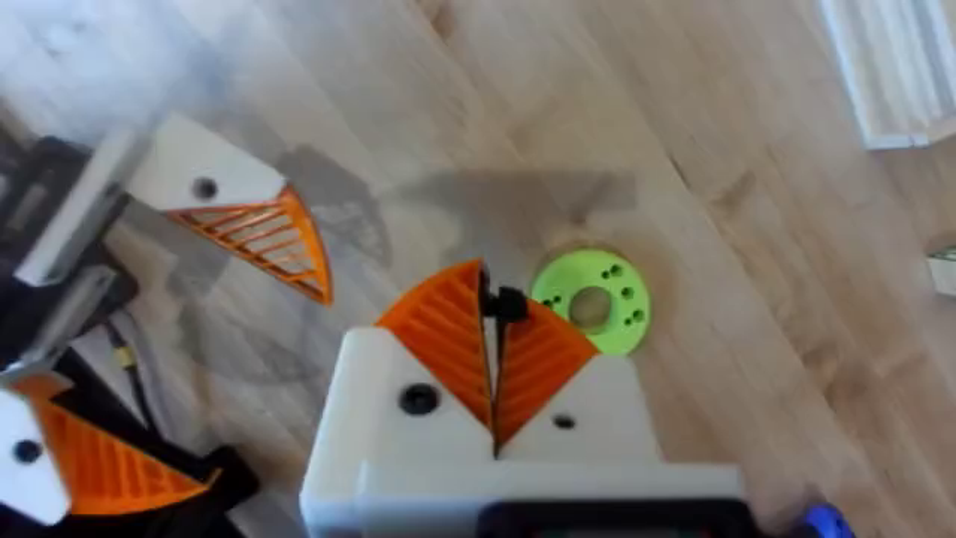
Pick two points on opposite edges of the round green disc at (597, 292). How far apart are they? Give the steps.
True size ≈ 8.7 cm
Opposite edges: (555, 259), (645, 330)
Size in pixels = √((645 - 555)² + (330 - 259)²) = 115 px
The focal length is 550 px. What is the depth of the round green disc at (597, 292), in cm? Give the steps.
Distance from the camera = focal length · true size / size in pixels = 550 · 8.7 / 115 = 41.6 cm
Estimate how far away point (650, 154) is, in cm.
40.8
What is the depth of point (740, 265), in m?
0.424
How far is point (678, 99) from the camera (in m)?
0.404
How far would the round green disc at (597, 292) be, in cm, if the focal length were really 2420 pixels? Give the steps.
Distance from the camera = focal length · true size / size in pixels = 2420 · 8.7 / 115 = 183.1 cm
